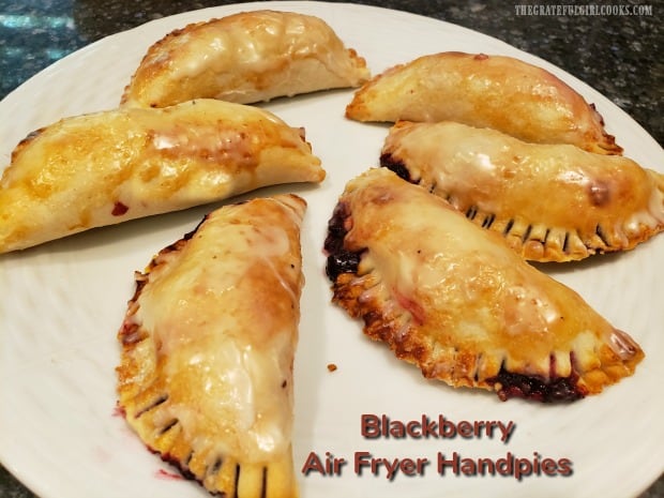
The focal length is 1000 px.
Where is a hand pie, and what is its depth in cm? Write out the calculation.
Position in the image: (465, 299)
Opposite edges: (330, 220), (613, 382)
Apparent span = sqrt((613 - 330)**2 + (382 - 220)**2) = 326 px
Physical span ~ 11.3 cm
Distance from the camera = focal length * physical span / apparent span = 1000 * 11.3 / 326 = 34.7 cm
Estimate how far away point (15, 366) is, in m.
0.333
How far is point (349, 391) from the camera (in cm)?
34.1
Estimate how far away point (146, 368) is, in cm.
33.1
